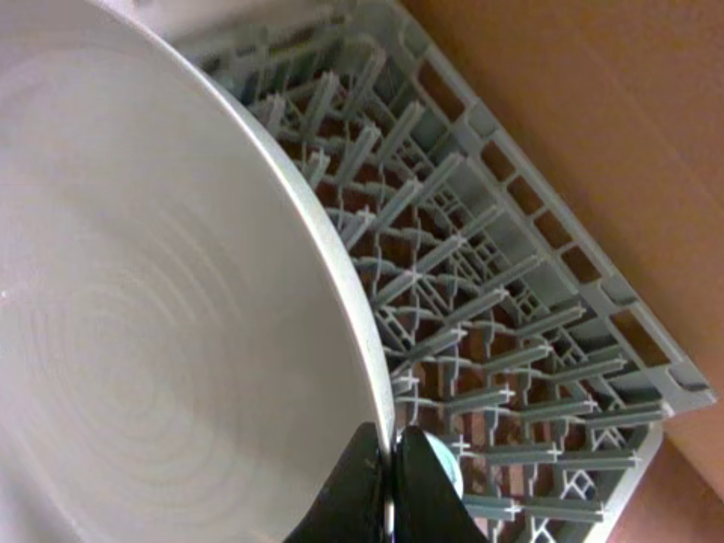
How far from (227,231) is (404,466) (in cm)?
7.5

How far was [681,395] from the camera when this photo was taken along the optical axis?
0.428 meters

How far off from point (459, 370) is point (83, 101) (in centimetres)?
35.7

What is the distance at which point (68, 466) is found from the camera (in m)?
0.169

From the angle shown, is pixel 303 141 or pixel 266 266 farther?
pixel 303 141

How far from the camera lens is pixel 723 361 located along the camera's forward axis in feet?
1.391

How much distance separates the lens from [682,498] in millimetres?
489

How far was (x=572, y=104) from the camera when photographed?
0.403 m

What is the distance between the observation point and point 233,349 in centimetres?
14.0

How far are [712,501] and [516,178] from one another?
0.408 metres

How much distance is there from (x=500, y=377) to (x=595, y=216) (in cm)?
17.1

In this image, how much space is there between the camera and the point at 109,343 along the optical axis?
0.155m

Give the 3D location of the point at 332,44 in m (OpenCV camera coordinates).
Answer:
(-0.026, -0.206, 0.443)

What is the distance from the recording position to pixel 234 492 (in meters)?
0.154

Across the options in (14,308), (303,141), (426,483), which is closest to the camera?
(426,483)

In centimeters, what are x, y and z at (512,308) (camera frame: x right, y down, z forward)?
(14.5, 3.6, 46.6)

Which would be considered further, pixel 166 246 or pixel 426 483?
pixel 166 246

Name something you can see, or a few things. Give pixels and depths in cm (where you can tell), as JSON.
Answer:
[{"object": "white plate", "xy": [130, 317], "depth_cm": 15.0}, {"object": "dishwasher rack", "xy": [507, 302]}]
